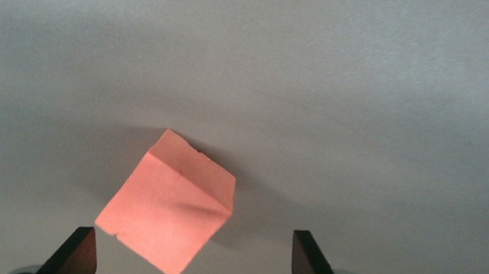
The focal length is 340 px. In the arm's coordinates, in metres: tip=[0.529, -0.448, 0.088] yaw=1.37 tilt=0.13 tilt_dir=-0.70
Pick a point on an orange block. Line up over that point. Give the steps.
Orange block: at (173, 202)
Spot straight below the gripper: (202, 215)
Error right in the image ≈ -0.017 m
Error up in the image ≈ 0.008 m
Image right, in the arm's axes = (cos(yaw), sin(yaw)) = (cos(1.37), sin(1.37)) = (0.199, 0.980)
Image up, in the arm's axes = (-sin(yaw), cos(yaw)) = (-0.980, 0.199)
Move = error right × image right + error up × image up = -0.017 × (0.199, 0.980) + 0.008 × (-0.980, 0.199) = (-0.011, -0.015) m
Target = tip + move = (0.529, -0.448) + (-0.011, -0.015) = (0.518, -0.463) m
Length of the move = √((-0.011)² + (-0.015)²) = 0.019 m
Lined up before moving (within 0.02 m)? 0.019 < 0.02, so yes
